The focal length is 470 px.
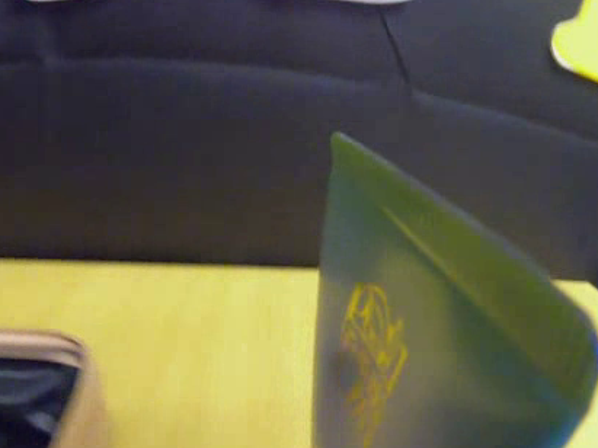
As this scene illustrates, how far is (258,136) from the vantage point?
0.440 meters

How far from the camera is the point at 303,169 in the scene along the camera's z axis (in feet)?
1.515

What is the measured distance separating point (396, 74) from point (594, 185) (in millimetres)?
284

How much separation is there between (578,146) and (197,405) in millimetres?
483

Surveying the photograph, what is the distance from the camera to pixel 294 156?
1.488 ft

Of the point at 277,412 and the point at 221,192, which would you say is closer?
the point at 277,412

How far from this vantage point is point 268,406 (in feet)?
1.041

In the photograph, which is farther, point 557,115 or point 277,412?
point 557,115

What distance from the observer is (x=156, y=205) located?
47.2 centimetres

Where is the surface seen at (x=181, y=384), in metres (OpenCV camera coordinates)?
(-0.096, 0.136, 0.335)

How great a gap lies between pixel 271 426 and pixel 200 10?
1.276 feet

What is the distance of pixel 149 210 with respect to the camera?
475 mm

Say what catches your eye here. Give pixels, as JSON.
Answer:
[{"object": "green tube", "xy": [422, 410]}]

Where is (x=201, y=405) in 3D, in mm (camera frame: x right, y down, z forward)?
(-76, 146, 313)

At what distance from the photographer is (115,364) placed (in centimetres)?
35.2

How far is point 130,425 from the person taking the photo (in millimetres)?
285

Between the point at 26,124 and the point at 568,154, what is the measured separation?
22.62 inches
